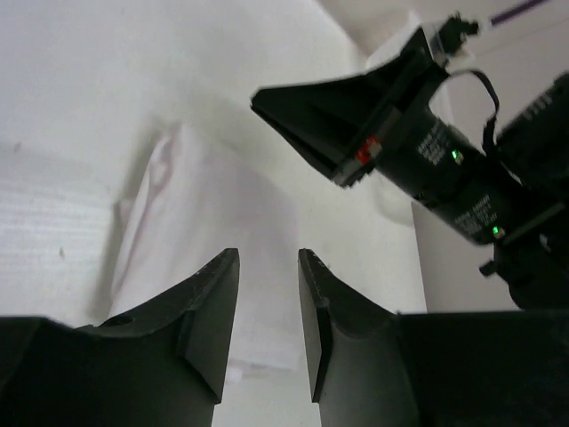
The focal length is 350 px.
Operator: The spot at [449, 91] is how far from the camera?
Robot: I'd say 31.3 inches.
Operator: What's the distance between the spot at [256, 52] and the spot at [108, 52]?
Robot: Close to 7.5 inches.
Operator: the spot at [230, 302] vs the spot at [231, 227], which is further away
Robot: The farther one is the spot at [231, 227].
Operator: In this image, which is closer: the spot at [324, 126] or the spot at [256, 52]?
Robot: That's the spot at [324, 126].
